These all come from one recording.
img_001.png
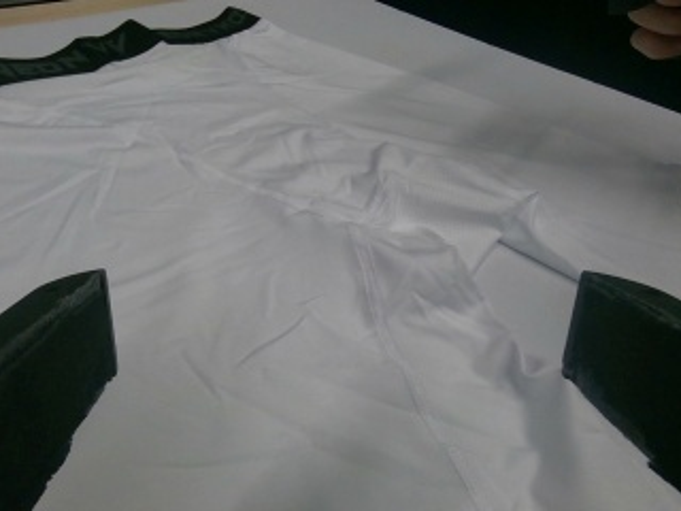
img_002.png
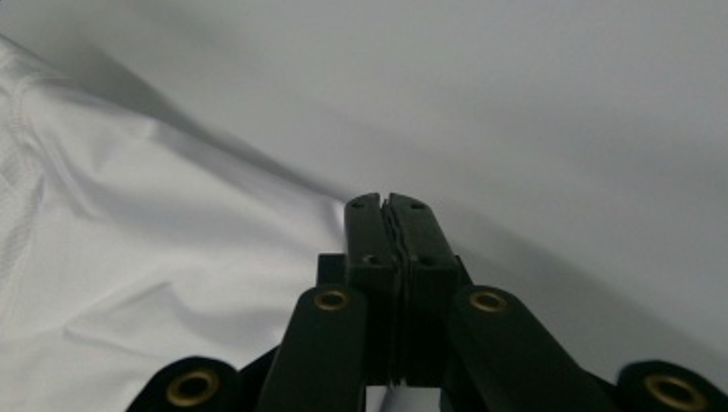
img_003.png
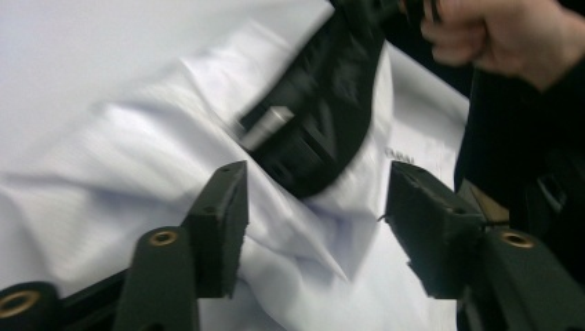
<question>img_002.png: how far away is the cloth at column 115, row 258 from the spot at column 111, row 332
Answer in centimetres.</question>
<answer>2.8 centimetres</answer>
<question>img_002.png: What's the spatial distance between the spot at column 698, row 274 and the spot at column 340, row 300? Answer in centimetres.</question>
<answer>10.0 centimetres</answer>
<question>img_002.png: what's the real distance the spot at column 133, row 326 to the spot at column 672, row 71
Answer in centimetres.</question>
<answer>20.5 centimetres</answer>
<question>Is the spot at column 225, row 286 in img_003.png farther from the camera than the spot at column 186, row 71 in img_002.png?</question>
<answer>no</answer>
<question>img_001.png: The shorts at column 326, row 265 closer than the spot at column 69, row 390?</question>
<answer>no</answer>
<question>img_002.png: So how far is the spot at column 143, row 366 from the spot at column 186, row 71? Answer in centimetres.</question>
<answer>15.5 centimetres</answer>
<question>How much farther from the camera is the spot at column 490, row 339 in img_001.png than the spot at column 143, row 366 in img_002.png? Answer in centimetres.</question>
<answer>5.9 centimetres</answer>
